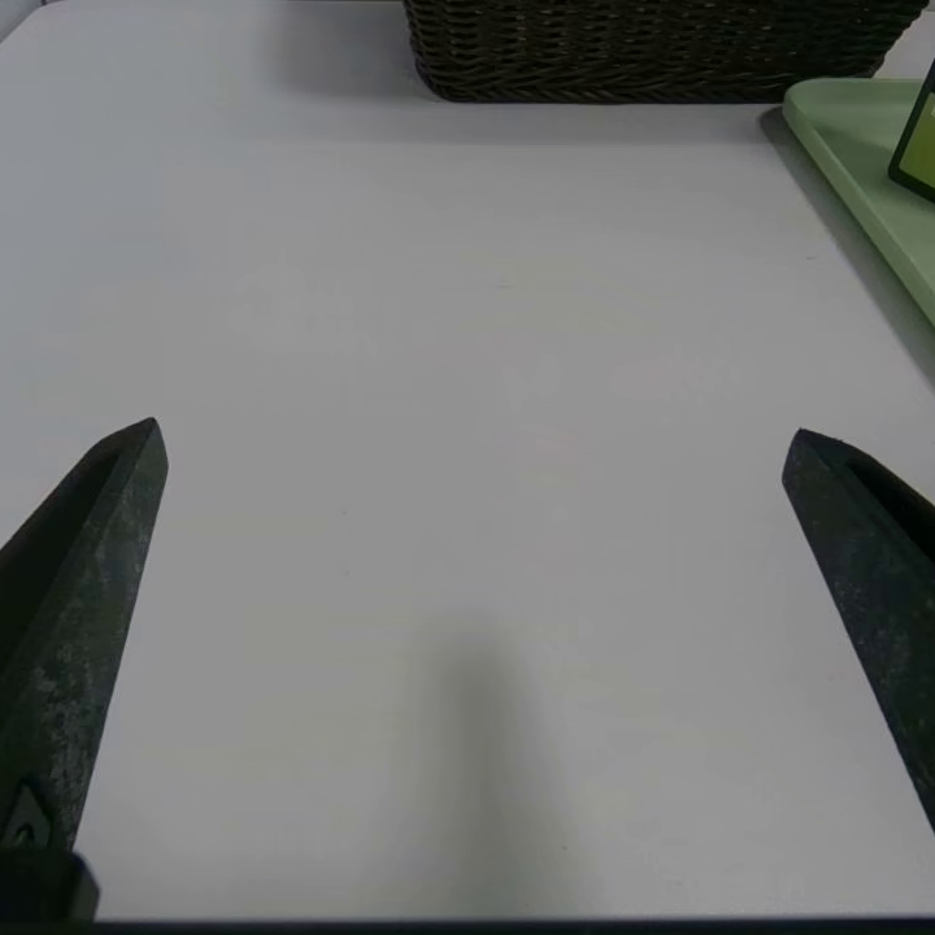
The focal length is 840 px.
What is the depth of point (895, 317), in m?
0.297
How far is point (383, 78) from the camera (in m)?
0.455
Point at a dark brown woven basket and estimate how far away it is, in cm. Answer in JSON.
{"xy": [507, 49], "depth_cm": 40.4}
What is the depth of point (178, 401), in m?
0.263
